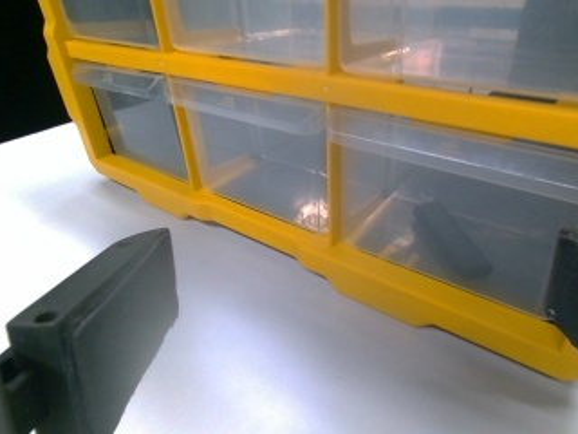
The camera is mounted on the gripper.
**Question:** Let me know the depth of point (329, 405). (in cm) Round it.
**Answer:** 17

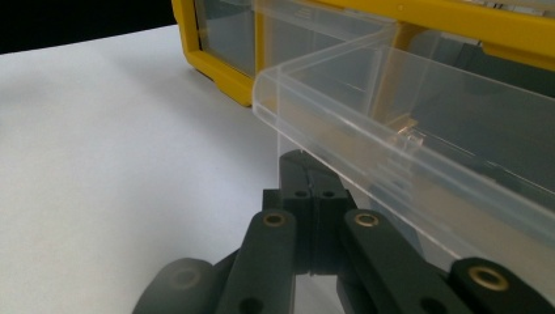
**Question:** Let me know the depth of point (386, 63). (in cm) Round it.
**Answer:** 16

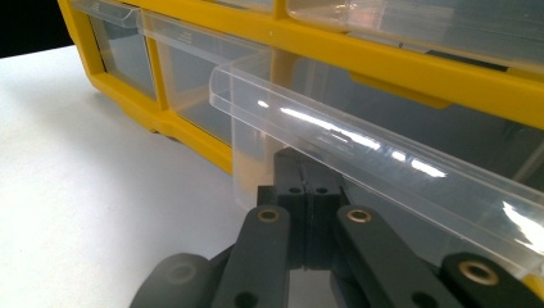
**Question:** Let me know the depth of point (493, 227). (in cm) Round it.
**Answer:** 6

